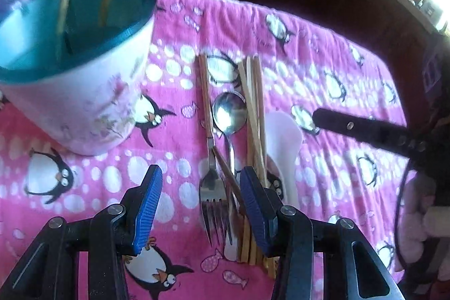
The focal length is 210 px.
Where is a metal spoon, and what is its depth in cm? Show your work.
Location: (230, 111)
Edge pixels: (228, 91), (234, 174)
Size in pixels = sqrt((234 - 228)^2 + (174 - 91)^2) = 83 px
True size ≈ 8.4 cm
Depth = focal length * true size / size in pixels = 210 * 8.4 / 83 = 21.3 cm
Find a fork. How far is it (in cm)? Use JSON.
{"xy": [213, 195], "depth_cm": 16.7}
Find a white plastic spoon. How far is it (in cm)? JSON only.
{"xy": [284, 138], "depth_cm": 20.8}
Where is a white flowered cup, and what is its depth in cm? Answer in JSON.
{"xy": [69, 61], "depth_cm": 7.1}
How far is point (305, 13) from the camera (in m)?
0.869
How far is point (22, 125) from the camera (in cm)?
15.3
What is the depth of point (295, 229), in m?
0.063
